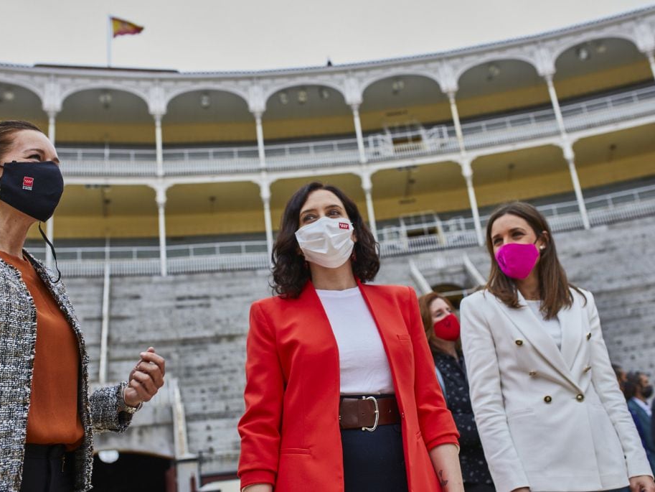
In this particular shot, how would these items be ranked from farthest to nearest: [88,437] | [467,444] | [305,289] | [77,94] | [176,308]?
[77,94], [176,308], [467,444], [305,289], [88,437]

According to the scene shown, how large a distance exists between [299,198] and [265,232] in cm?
2550

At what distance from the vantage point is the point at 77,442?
8.04ft

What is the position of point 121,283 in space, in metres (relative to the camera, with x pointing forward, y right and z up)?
(20.69, -7.03, -1.27)

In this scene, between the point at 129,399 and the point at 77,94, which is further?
the point at 77,94

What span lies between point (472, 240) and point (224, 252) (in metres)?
11.1

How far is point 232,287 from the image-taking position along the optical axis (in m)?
21.0

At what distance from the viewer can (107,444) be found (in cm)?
1225

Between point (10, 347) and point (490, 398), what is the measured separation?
240cm

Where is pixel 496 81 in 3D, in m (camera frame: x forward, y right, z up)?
(27.80, 7.77, 7.57)

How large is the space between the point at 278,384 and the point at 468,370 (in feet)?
4.29

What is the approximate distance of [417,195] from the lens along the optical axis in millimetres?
28493

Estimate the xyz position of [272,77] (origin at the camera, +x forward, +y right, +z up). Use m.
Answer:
(26.20, -2.39, 7.30)

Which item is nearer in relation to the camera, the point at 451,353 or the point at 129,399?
the point at 129,399

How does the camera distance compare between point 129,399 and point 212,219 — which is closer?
point 129,399

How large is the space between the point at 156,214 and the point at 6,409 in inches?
1041

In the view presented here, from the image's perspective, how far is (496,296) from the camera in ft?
12.0

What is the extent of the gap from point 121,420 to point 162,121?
90.1 feet

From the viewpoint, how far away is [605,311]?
17566mm

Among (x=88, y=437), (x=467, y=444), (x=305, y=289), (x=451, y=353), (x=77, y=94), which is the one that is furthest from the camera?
(x=77, y=94)

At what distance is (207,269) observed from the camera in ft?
73.4

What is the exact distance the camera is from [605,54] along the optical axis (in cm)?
2662

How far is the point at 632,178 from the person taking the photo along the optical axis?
26787 millimetres
